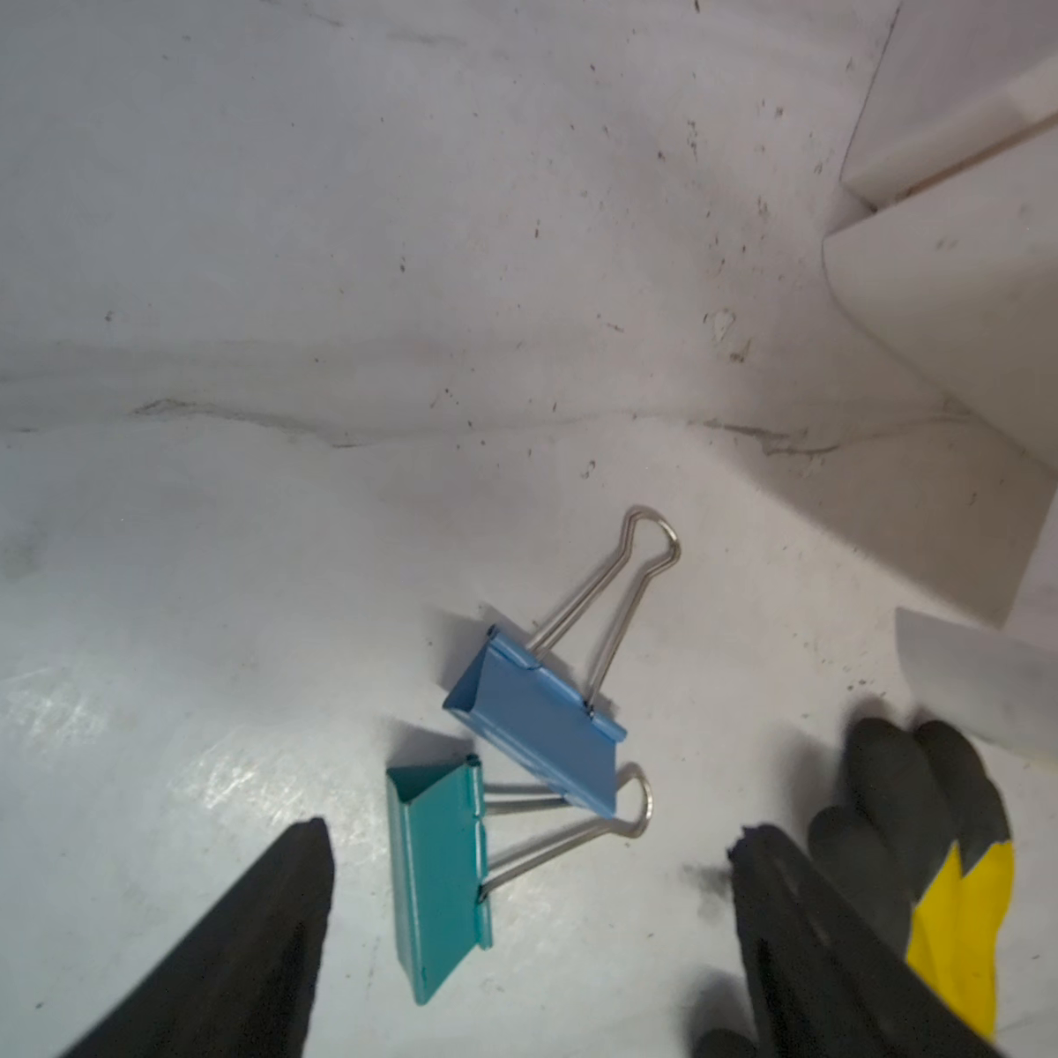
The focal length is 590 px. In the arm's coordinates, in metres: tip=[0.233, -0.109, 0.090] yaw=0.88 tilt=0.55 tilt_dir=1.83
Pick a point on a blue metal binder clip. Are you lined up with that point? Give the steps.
Blue metal binder clip: at (511, 699)
Where the gripper would land: (464, 724)
Offset right in the image ≈ 0.013 m
Offset up in the image ≈ 0.005 m
Image right, in the arm's axes = (cos(yaw), sin(yaw)) = (cos(0.88), sin(0.88)) = (0.637, 0.771)
Image up, in the arm's axes = (-sin(yaw), cos(yaw)) = (-0.771, 0.637)
Move = offset right × image right + offset up × image up = 0.013 × (0.637, 0.771) + 0.005 × (-0.771, 0.637) = (0.004, 0.013) m
Goal = tip + move = (0.233, -0.109) + (0.004, 0.013) = (0.237, -0.096) m
Length of the move = √(0.004² + 0.013²) = 0.014 m
Lined up (within 0.02 m)? 0.014 < 0.02, so yes
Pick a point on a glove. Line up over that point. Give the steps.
Glove: at (911, 850)
Where the gripper would land: (464, 724)
Offset right in the image ≈ 0.147 m
Offset up in the image ≈ -0.055 m
Image right, in the arm's axes = (cos(yaw), sin(yaw)) = (cos(0.88), sin(0.88)) = (0.637, 0.771)
Image up, in the arm's axes = (-sin(yaw), cos(yaw)) = (-0.771, 0.637)
Move = offset right × image right + offset up × image up = 0.147 × (0.637, 0.771) + (-0.055) × (-0.771, 0.637) = (0.136, 0.078) m
Goal = tip + move = (0.233, -0.109) + (0.136, 0.078) = (0.369, -0.031) m
Length of the move = √(0.136² + 0.078²) = 0.157 m
Lined up to begin with (within 0.02 m)? 0.157 ≥ 0.02, so no
